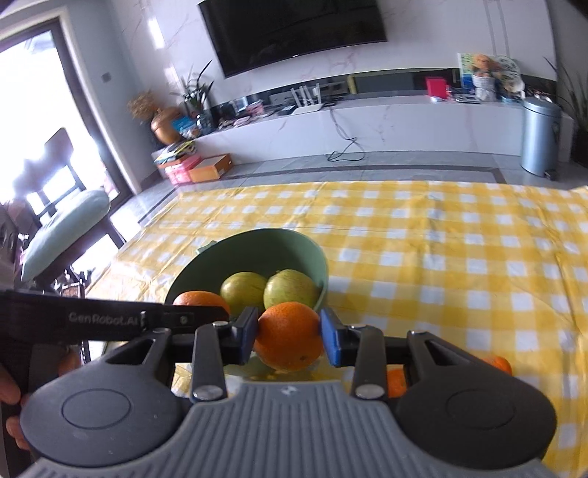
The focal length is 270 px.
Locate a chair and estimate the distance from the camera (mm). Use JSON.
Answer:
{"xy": [63, 228], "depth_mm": 739}

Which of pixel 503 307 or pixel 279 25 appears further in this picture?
pixel 279 25

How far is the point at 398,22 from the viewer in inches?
45.84

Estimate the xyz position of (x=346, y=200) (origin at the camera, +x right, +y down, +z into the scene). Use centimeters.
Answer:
(10.7, -8.9, 51.1)

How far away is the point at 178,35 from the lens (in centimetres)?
166.5

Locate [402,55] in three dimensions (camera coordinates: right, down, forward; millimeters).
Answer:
(714, -1212, 1320)

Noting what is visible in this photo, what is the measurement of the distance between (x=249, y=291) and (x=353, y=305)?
0.13 metres

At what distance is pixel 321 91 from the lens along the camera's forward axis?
1683mm

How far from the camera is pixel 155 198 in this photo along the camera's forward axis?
2.23m

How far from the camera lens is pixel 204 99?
203.5cm

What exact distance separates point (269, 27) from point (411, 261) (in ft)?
6.06

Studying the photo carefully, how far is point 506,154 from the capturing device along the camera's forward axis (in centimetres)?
121.5

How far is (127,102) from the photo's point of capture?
2.15 metres

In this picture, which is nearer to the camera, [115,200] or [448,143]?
[448,143]

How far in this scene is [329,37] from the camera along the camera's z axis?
1.35 m

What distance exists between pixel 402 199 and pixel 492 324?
0.942ft

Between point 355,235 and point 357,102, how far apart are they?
1483mm

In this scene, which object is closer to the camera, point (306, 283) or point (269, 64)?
point (306, 283)
